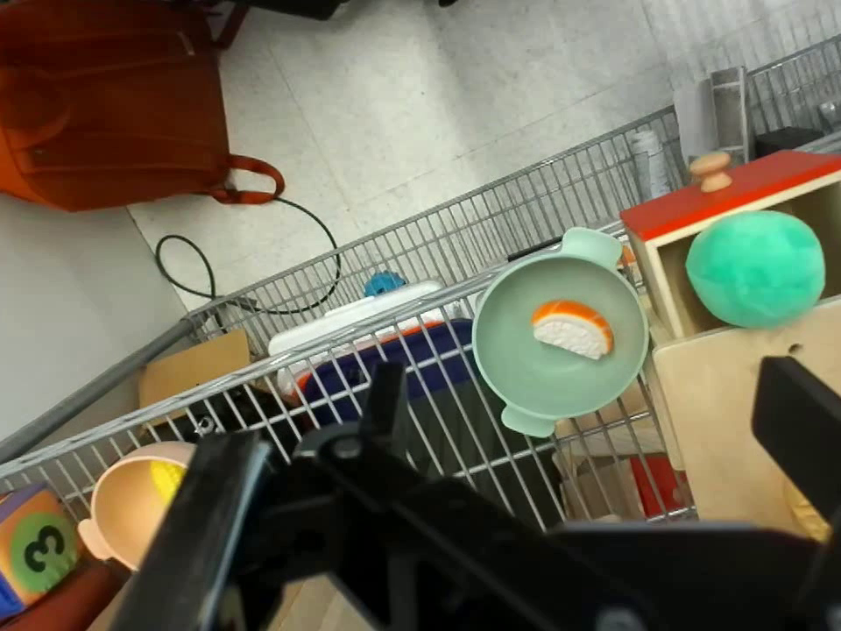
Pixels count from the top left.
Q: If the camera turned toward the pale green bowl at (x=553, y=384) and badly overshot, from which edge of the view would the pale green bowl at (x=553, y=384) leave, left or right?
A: Left
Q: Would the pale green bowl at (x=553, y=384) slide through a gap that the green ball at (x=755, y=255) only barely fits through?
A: No
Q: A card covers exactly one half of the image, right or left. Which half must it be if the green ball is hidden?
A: Right
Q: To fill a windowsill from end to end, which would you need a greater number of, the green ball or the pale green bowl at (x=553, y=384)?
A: The green ball
